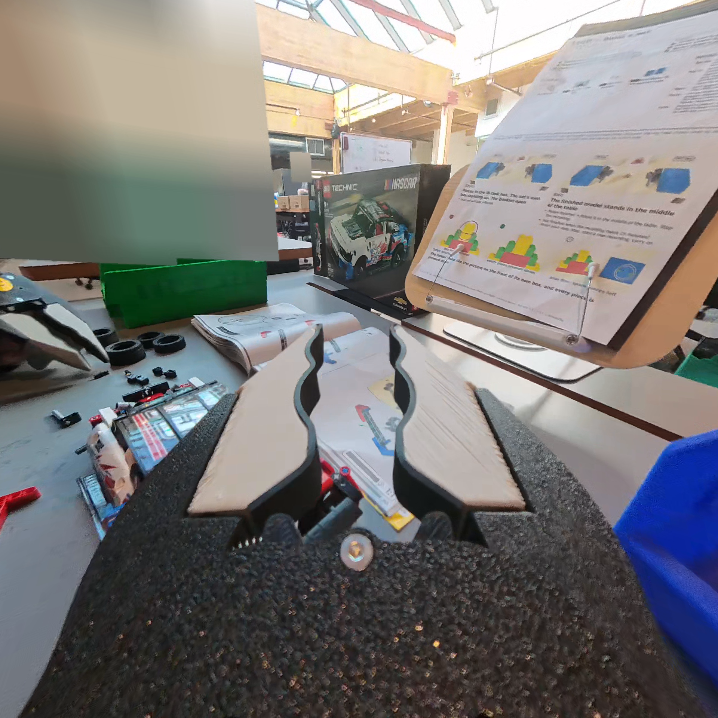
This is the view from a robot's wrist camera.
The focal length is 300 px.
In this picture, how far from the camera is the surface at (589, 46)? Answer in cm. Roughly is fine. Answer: ~44 centimeters
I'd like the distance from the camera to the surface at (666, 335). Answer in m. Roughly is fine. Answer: ~0.29 meters
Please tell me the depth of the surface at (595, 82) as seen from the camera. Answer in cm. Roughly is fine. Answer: ~40 centimeters
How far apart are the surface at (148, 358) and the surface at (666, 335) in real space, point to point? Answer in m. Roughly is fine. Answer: ~0.62 meters
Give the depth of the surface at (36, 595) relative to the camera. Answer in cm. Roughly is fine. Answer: ~18 centimeters
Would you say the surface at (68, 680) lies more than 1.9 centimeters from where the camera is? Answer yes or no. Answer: yes
